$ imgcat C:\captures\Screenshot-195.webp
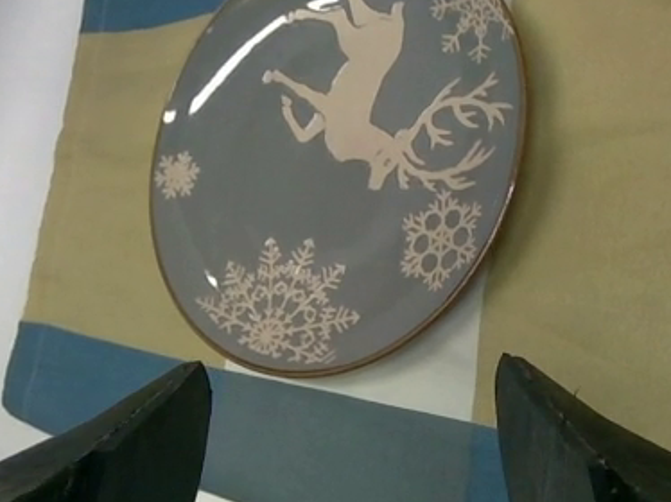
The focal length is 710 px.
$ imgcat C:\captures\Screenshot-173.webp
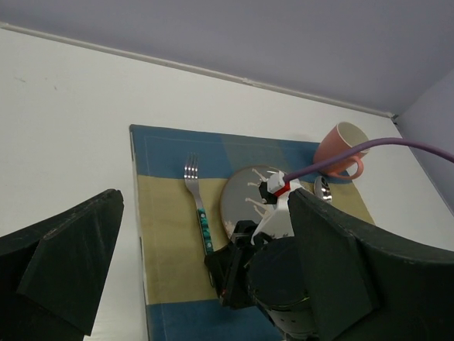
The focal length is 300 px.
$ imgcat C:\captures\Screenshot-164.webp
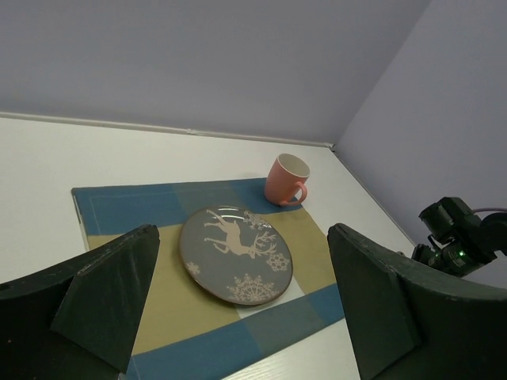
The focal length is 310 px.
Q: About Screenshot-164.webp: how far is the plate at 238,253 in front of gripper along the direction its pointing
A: 18.6cm
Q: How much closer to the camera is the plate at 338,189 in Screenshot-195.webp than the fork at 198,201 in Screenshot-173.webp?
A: 15.6cm
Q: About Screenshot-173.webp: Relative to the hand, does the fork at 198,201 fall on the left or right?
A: left
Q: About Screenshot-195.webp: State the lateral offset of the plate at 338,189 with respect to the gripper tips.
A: left: 1.2cm
